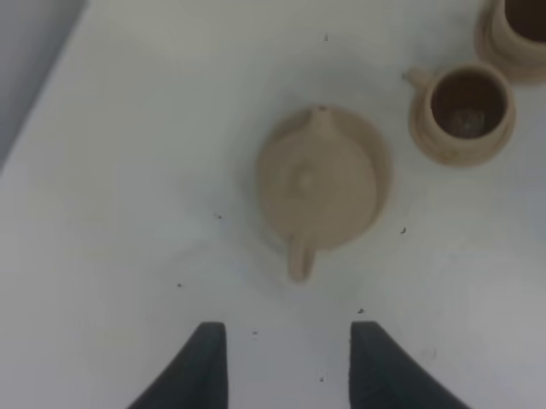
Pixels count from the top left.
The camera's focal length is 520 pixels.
**How far away does the surface at <131, 248> sit from the point where this was shot?
1: 0.481 m
2: 0.126 m
3: 0.246 m
4: 0.064 m**
1

**Is distance camera to the surface at <55, 235> smaller than 0.71 m?
1: Yes
2: No**
1

**Find the depth of the surface at <329, 52>.
1: 1.707 m
2: 0.416 m
3: 0.205 m
4: 0.842 m**
2

